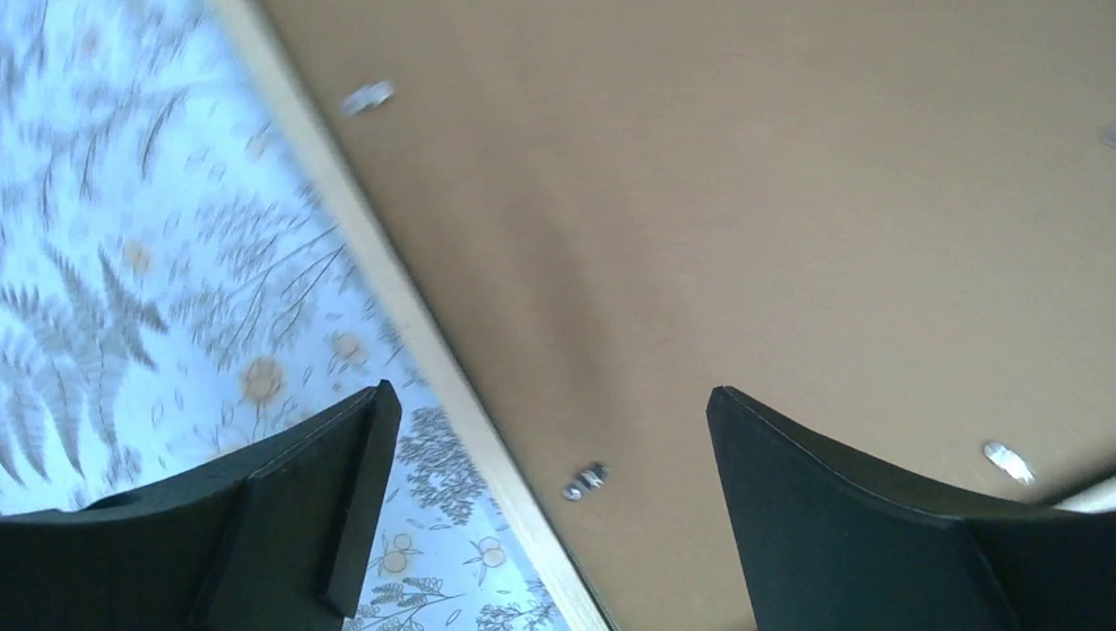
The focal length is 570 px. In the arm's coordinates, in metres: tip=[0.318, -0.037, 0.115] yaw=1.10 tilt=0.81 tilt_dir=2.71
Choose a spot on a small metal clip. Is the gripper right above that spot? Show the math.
Small metal clip: pixel (370, 97)
Going straight down, the gripper lands at: (564, 349)
Error right in the picture ≈ -0.086 m
Error up in the picture ≈ 0.110 m
Picture right, in the arm's axes = (cos(yaw), sin(yaw)) = (cos(1.10), sin(1.10)) = (0.454, 0.891)
Picture up, in the arm's axes = (-sin(yaw), cos(yaw)) = (-0.891, 0.454)
Move = error right × picture right + error up × picture up = -0.086 × (0.454, 0.891) + 0.110 × (-0.891, 0.454) = (-0.137, -0.027) m
New position = tip + move = (0.318, -0.037) + (-0.137, -0.027) = (0.181, -0.064) m
Length of the move = √((-0.137)² + (-0.027)²) = 0.140 m
Lined up (within 0.02 m)? 0.140 ≥ 0.02, so no
